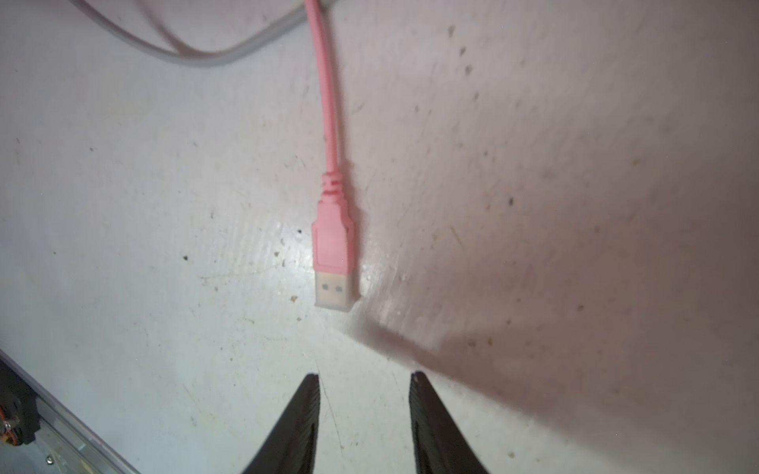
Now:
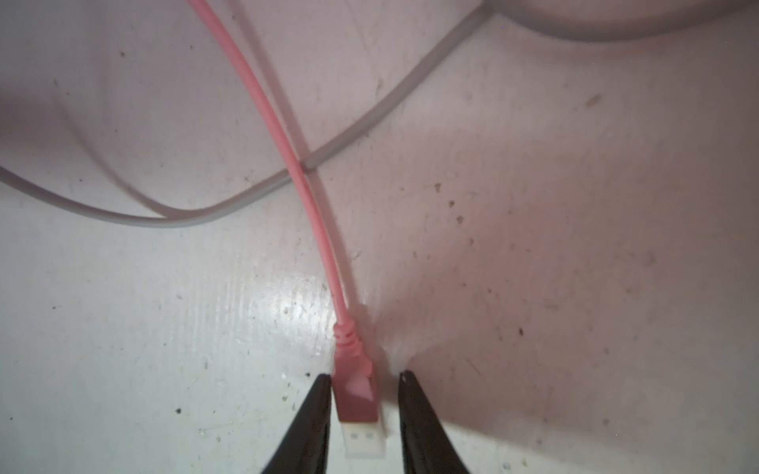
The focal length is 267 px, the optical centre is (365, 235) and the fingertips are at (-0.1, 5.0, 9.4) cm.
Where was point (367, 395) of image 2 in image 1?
[342, 243]
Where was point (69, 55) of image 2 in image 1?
out of view
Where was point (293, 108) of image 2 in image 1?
out of view
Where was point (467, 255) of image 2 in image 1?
[469, 112]
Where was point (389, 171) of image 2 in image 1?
[405, 11]
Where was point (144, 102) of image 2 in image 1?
out of view
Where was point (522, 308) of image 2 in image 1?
[517, 175]
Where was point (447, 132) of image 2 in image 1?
out of view
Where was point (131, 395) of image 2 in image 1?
[148, 239]
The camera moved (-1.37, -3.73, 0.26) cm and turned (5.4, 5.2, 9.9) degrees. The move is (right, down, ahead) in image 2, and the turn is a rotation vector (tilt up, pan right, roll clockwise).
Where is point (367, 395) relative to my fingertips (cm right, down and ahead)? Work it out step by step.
In image 1: (342, 243)
Lens distortion: small
Corrected for the turn = (342, 243) rotated by (-5.4, -5.2, -9.9) degrees = (321, 275)
Parallax in y = 275 − 395 = -120 px
Pixels from centre = 275 − 235 = 40 px
Depth = (focal length × move down − pixels from centre × move ahead) / parallax = (267 × (-3.73) − 40 × 0.26) / (-120) = (-995.91 − 10.4) / (-120) = -1006.31 / (-120) = 8.4 cm
Right of the camera ≈ 0.1 cm
Down from the camera ≈ 4.7 cm
Offset = (right, down, depth) − fingertips = (0.1, 4.7, 8.4) − (-0.1, 5.0, 9.4) = (0.2, -0.3, -1.0) cm
Would closing now pinch that exact spot? yes
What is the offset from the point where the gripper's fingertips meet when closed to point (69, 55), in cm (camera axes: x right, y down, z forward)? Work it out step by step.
In image 1: out of view, so can't triangulate
Estimated depth ≈ 10.2 cm
Right of the camera ≈ -11.3 cm
Down from the camera ≈ -6.5 cm
Offset = (right, down, depth) − fingertips = (-11.3, -6.5, 10.2) − (-0.1, 5.0, 9.4) = (-11.2, -11.5, 0.8) cm
Would closing now pinch that exact spot? no
